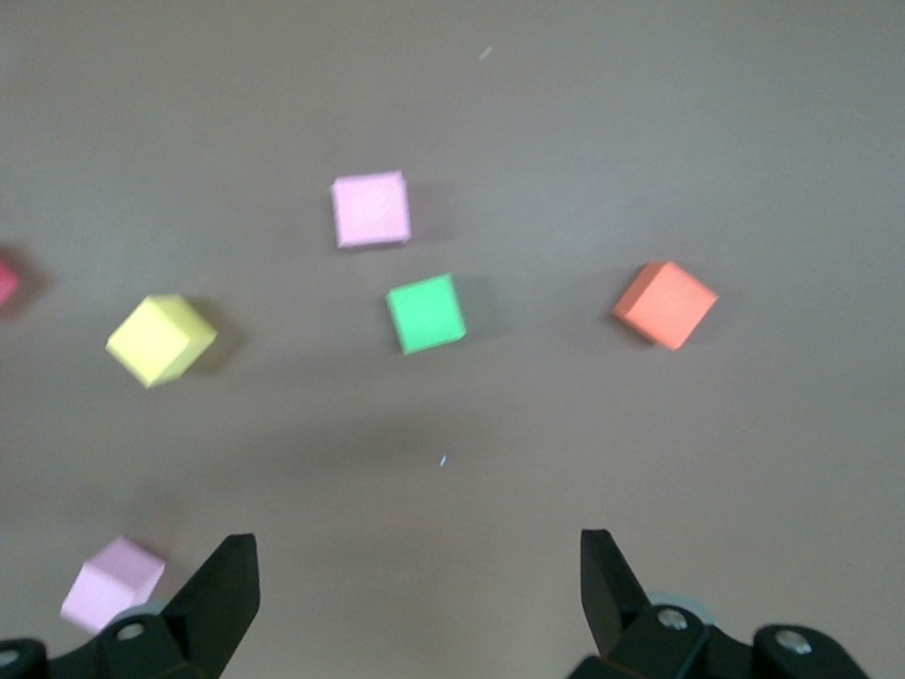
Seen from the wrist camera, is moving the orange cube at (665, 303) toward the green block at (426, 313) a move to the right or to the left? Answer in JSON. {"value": "left"}
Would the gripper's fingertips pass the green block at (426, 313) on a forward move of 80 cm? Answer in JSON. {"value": true}
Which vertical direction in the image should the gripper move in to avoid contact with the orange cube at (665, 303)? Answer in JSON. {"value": "down"}
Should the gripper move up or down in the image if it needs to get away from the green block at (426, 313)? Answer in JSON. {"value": "down"}
